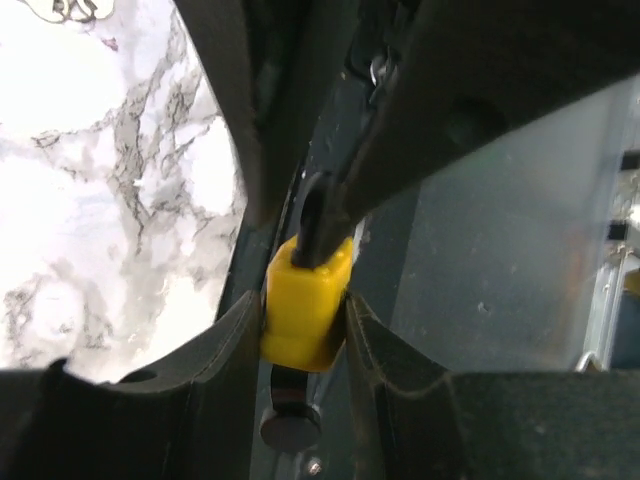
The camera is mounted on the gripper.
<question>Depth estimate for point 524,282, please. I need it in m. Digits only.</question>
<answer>0.470</answer>
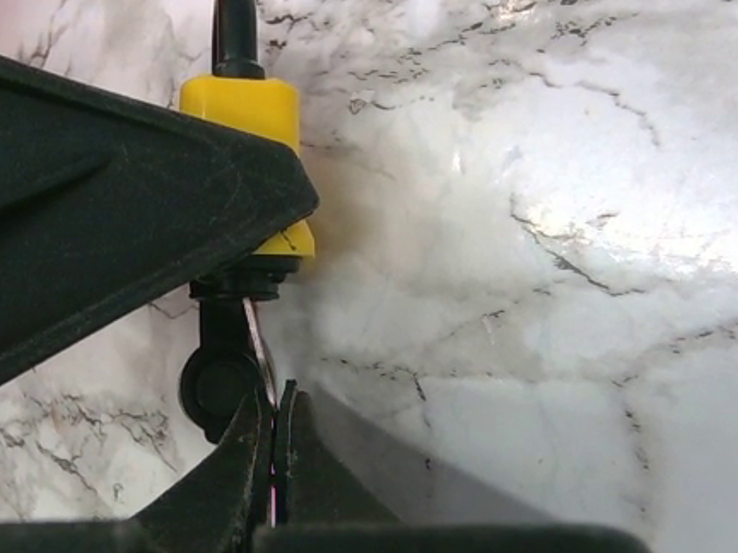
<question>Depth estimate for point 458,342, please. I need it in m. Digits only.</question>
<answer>0.135</answer>
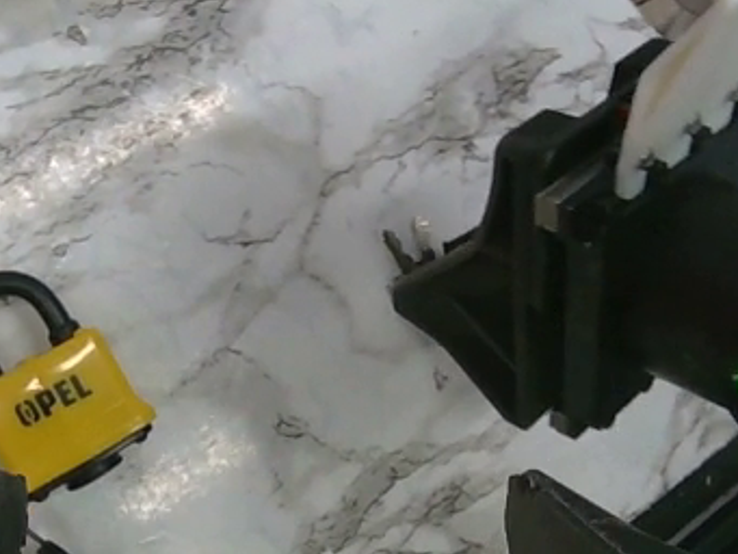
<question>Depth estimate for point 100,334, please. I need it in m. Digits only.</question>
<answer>0.250</answer>
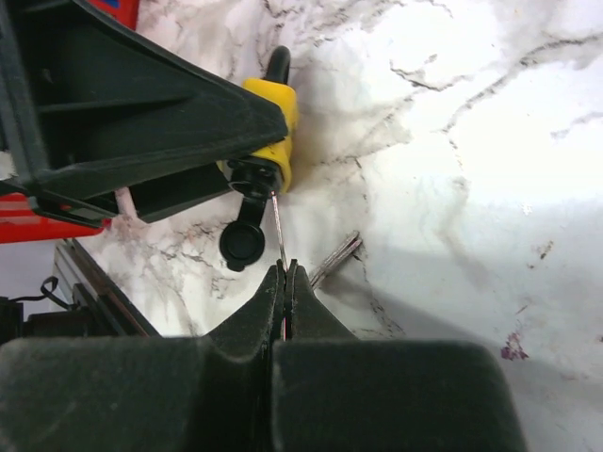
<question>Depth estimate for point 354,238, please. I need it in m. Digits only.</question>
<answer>0.158</answer>
